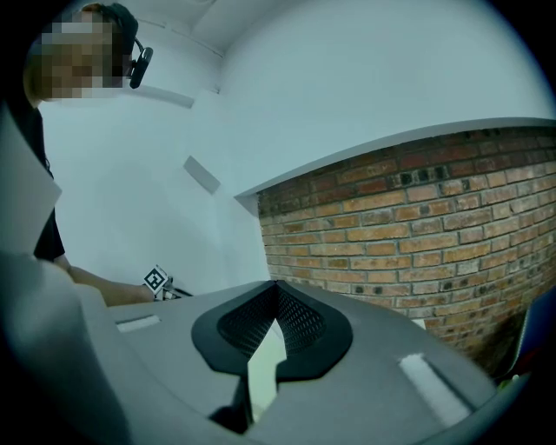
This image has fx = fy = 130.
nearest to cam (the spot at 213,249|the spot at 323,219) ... The spot at 323,219
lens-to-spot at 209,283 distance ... 65.2cm
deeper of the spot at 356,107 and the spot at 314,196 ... The spot at 314,196
